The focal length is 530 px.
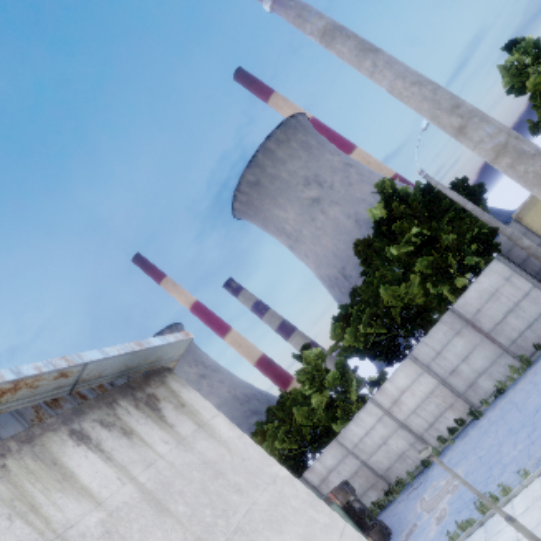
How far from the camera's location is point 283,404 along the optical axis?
3093 cm

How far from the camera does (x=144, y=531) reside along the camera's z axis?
18.8ft

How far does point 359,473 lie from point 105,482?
2163 centimetres

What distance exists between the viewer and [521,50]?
140ft

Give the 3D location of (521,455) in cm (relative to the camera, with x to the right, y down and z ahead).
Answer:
(738, 555, 1554)

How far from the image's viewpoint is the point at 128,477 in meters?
6.31

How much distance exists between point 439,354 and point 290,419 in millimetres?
10888

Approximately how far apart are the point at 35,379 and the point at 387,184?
32.3m

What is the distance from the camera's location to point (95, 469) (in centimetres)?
611

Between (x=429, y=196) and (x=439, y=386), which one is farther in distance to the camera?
(x=429, y=196)

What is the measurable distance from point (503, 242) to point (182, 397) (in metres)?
26.5

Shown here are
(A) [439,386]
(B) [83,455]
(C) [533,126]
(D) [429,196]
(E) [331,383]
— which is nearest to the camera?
(B) [83,455]

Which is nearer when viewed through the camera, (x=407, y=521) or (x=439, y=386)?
(x=407, y=521)

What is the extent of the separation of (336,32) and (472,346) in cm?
2018

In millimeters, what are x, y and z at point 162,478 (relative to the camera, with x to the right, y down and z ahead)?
(-1437, 2793, 6641)

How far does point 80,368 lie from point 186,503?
7.51ft

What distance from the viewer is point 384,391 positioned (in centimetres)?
2463

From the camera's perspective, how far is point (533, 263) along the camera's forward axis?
99.2 ft

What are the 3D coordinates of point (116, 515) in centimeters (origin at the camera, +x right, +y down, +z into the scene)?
(-179, 285, 569)

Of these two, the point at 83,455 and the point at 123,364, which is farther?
the point at 123,364

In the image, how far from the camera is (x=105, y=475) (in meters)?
6.11

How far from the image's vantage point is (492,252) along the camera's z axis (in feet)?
82.7

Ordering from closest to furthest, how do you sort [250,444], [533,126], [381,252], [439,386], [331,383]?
[250,444]
[439,386]
[331,383]
[381,252]
[533,126]
